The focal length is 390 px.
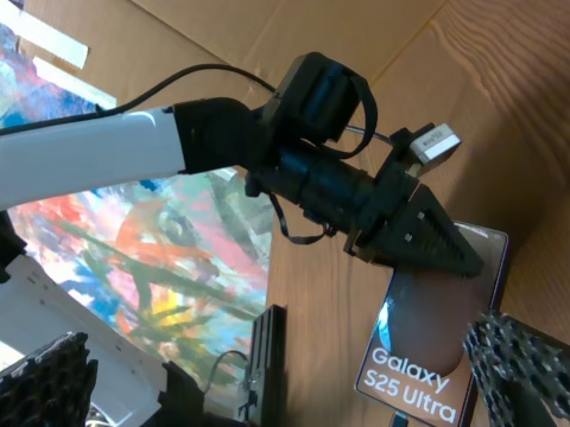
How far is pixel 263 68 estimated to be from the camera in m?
0.724

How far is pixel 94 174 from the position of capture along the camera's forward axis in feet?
0.947

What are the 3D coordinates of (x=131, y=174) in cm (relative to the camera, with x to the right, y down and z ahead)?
(-12.1, -3.0, 29.7)

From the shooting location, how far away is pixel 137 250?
1.105 metres

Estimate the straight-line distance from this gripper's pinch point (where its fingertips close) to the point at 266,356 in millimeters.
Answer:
468

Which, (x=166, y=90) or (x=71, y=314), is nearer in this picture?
(x=71, y=314)

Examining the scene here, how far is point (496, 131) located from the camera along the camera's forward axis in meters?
0.397

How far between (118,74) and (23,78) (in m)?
0.239

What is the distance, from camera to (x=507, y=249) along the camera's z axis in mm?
317

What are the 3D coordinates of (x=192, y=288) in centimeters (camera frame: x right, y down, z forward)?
(-29.0, 23.7, 119.8)

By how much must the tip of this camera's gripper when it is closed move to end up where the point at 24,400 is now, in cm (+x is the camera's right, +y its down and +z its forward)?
(-4.2, 0.0, -2.7)

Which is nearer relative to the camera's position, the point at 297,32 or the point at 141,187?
the point at 297,32

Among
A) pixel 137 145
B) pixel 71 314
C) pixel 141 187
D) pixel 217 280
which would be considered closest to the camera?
pixel 137 145

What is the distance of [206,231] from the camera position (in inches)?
40.83

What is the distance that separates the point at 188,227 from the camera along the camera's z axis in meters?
1.032

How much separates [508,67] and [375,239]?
10.82 inches

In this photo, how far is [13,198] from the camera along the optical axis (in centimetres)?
27.6

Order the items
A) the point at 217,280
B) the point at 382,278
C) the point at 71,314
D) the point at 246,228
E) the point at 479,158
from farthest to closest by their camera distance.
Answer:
1. the point at 217,280
2. the point at 246,228
3. the point at 382,278
4. the point at 479,158
5. the point at 71,314

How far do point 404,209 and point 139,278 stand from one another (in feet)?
3.470

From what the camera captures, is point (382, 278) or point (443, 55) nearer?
point (382, 278)

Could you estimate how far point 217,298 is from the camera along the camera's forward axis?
121.8 centimetres

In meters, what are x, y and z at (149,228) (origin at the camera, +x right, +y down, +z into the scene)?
(-0.376, 0.041, 1.045)

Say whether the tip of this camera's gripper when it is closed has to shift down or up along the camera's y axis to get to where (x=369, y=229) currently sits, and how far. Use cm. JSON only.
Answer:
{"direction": "up", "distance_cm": 2.2}

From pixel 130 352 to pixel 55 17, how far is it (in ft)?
2.153

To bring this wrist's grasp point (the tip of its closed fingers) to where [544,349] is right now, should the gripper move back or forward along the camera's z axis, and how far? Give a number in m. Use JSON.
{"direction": "back", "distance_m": 0.021}

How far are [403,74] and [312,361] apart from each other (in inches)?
18.44

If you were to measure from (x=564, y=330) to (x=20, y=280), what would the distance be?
0.409m
